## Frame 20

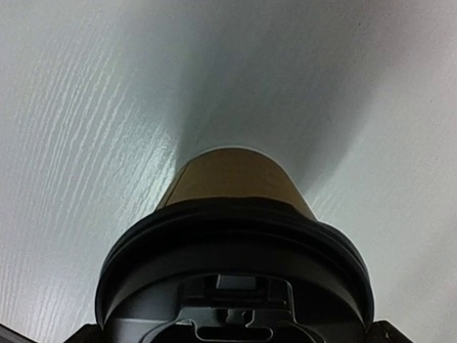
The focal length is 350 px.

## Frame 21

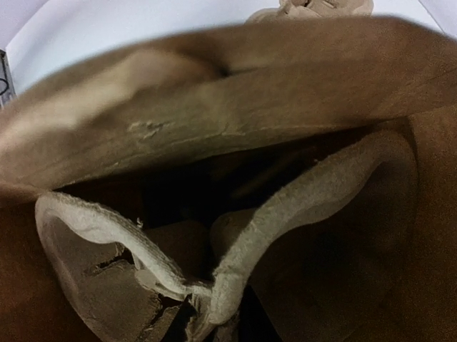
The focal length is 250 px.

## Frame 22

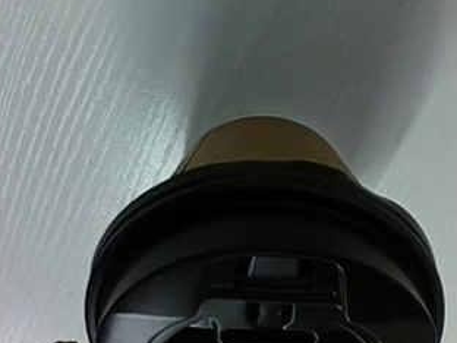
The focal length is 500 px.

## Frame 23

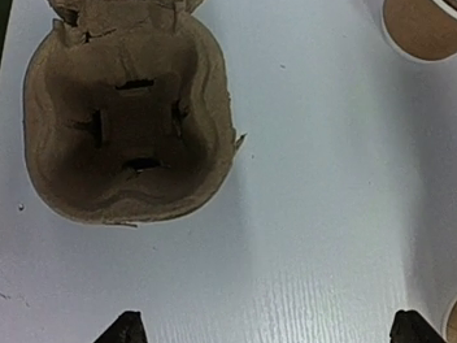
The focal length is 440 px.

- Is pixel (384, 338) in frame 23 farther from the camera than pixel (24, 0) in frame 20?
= Yes
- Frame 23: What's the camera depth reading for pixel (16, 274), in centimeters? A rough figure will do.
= 27
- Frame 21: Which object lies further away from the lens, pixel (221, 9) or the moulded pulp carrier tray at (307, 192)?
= pixel (221, 9)
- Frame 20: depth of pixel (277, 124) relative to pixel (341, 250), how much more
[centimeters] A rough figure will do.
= 8
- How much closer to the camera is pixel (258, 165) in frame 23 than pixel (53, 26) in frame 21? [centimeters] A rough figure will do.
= 5
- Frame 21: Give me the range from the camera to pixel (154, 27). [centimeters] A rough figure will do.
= 31
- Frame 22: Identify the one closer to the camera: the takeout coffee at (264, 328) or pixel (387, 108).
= takeout coffee at (264, 328)
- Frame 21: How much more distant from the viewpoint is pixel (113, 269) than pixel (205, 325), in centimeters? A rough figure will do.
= 4
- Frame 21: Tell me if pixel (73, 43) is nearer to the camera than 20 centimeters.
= No
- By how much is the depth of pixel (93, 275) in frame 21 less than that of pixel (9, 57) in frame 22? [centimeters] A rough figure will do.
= 8
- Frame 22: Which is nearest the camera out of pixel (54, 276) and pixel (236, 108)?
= pixel (236, 108)
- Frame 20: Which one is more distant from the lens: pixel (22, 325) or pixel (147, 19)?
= pixel (22, 325)
